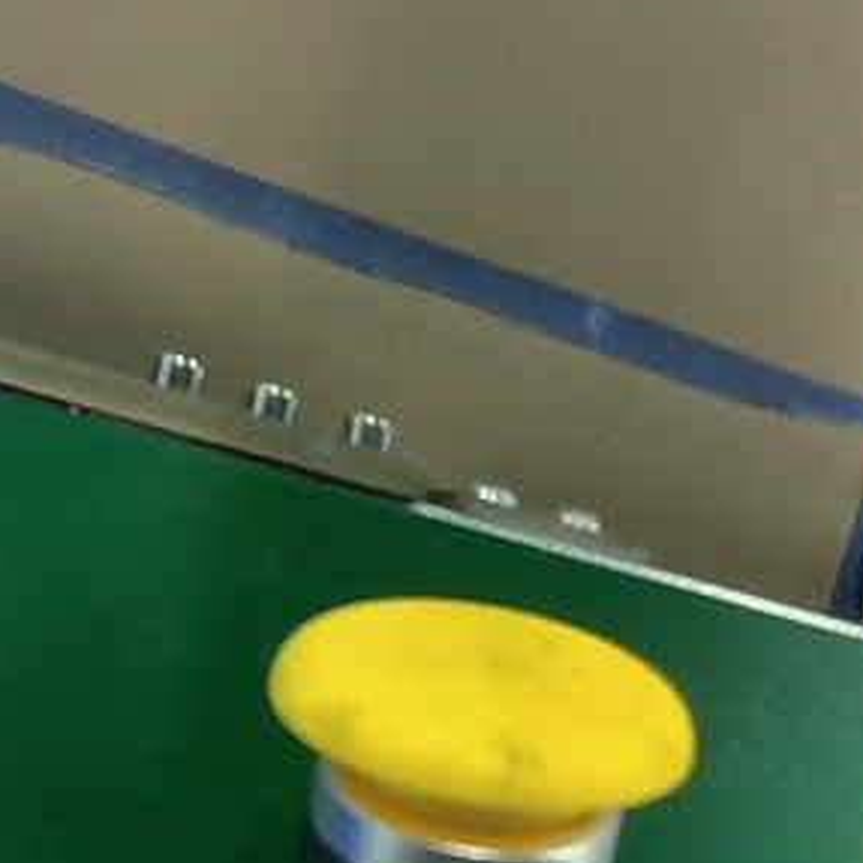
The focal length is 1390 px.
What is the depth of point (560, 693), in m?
0.147
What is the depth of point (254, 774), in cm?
18.7
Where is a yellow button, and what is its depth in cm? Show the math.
Position in the image: (485, 720)
Edges: (273, 673), (689, 769)
Span in pixels = √((689 - 273)² + (769 - 673)²) = 427 px
Physical span ≈ 4.4 cm
Depth = focal length × physical span / span in pixels = 1390 × 4.4 / 427 = 14.3 cm
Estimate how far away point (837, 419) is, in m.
0.294
